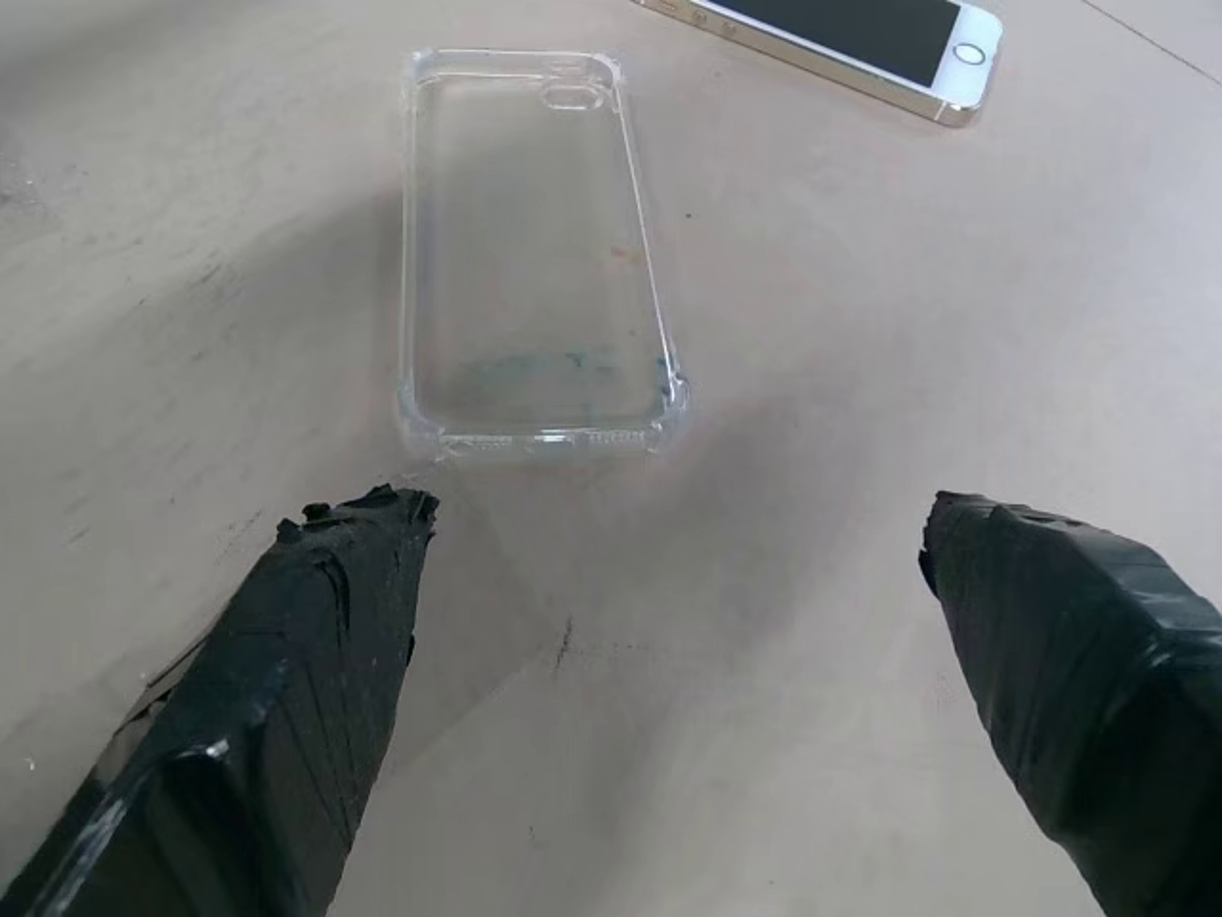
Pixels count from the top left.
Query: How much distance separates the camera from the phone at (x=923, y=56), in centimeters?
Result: Close to 23.0 cm.
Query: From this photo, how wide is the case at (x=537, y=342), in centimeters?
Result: I'd put it at 5.7 cm.
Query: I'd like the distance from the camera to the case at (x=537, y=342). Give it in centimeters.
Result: That's 16.4 cm.
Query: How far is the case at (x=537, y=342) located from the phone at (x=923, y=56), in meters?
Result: About 0.164 m, straight-line.
